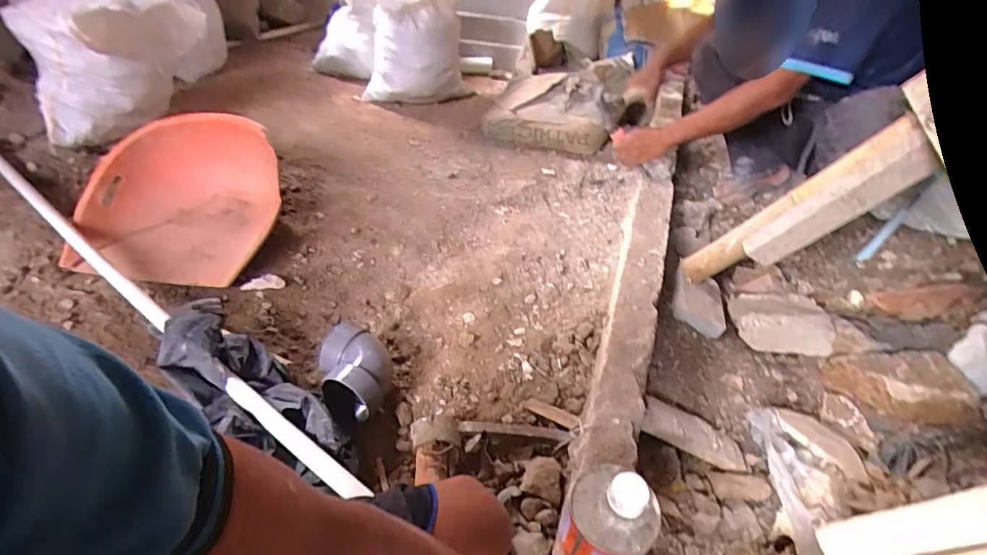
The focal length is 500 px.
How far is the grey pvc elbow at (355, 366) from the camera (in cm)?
80.4
